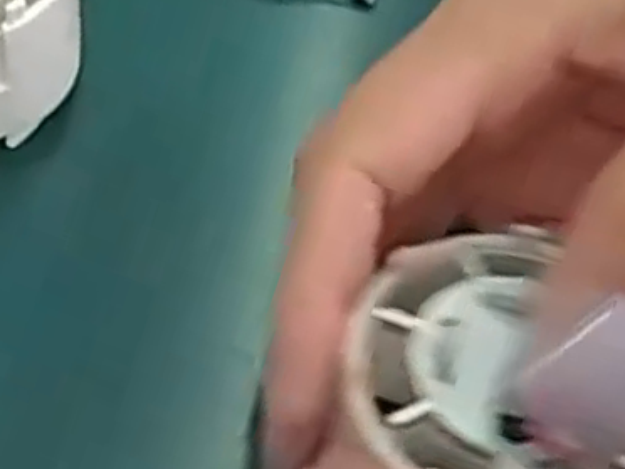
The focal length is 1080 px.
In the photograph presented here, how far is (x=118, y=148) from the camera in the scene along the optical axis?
0.250 metres

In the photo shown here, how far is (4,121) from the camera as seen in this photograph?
9.02 inches

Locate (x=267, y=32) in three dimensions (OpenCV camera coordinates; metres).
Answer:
(-0.012, -0.050, 0.276)

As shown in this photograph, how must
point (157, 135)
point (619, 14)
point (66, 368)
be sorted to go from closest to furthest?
point (619, 14) < point (66, 368) < point (157, 135)

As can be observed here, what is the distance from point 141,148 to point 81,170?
0.016 meters

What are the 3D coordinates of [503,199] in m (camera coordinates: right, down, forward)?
(0.034, -0.006, 0.208)

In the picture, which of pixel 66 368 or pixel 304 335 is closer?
pixel 304 335

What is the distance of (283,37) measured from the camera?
27.6cm

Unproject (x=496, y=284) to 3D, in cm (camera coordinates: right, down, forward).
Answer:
(2.9, 0.8, 18.0)

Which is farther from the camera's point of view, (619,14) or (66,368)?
(66,368)

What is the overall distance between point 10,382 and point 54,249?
0.105 feet

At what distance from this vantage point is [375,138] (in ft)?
0.568

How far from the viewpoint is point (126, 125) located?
0.827 feet

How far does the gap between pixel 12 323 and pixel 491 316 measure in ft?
0.353

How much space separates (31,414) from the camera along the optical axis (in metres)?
0.225

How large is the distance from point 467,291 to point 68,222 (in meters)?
0.102

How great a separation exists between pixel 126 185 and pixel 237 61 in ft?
0.147

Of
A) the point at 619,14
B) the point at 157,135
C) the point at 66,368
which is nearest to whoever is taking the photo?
the point at 619,14

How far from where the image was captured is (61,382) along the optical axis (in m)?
0.230

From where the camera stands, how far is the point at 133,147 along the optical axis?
0.825 ft

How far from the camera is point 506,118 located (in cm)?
17.9

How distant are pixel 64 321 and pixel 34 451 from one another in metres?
0.030
